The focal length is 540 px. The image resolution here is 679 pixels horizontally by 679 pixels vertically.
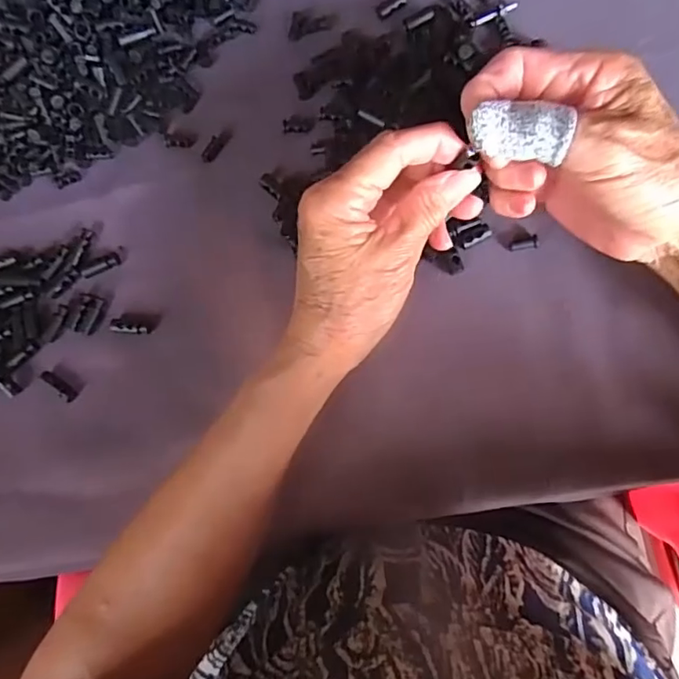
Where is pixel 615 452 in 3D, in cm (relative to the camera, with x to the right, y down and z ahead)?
(15.0, 6.1, 29.3)

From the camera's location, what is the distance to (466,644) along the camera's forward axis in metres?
0.262

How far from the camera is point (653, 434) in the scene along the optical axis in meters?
0.290

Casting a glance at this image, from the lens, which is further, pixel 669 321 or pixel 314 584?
pixel 314 584

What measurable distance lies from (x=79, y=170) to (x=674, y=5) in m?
0.388

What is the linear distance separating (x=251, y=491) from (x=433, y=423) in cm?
10.8

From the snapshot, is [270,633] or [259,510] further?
[270,633]

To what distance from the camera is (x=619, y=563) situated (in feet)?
1.249

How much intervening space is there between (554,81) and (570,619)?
28.7cm

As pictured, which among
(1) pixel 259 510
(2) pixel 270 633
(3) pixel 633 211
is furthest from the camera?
(2) pixel 270 633

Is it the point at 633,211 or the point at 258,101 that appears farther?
the point at 258,101

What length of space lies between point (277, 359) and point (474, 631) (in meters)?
0.169

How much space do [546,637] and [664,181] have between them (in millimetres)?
227

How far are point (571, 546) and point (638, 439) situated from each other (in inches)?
4.79

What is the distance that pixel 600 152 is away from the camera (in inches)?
8.66

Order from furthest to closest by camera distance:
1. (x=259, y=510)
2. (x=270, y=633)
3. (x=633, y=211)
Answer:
(x=270, y=633) → (x=259, y=510) → (x=633, y=211)

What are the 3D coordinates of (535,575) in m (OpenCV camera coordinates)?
(0.118, 0.143, 0.325)

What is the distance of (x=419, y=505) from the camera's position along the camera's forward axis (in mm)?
308

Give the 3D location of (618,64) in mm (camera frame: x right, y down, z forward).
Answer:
(120, -118, 231)

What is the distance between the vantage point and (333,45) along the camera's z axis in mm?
338

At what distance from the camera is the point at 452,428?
306 mm

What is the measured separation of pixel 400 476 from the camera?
31.0cm

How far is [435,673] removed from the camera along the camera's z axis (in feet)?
0.837
